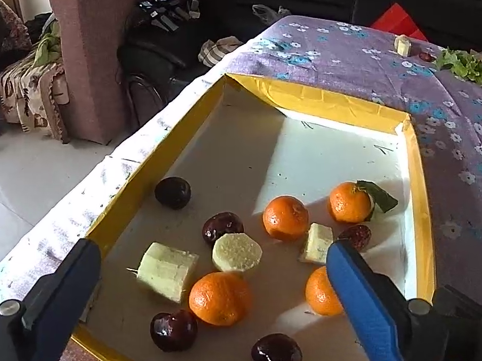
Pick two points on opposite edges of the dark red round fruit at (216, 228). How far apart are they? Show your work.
Physical size ≈ 2.9 cm
Edges: (202, 235), (240, 218)
Size in pixels = √((240 − 202)² + (235 − 218)²) = 42 px
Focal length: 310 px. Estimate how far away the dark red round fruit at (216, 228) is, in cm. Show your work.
Depth = focal length × physical size / size in pixels = 310 × 2.9 / 42 = 21.4 cm
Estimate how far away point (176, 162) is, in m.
0.295
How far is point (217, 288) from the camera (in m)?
0.168
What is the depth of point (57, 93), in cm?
138.7
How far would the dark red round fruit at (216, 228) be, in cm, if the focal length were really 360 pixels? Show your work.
Depth = focal length × physical size / size in pixels = 360 × 2.9 / 42 = 24.9 cm
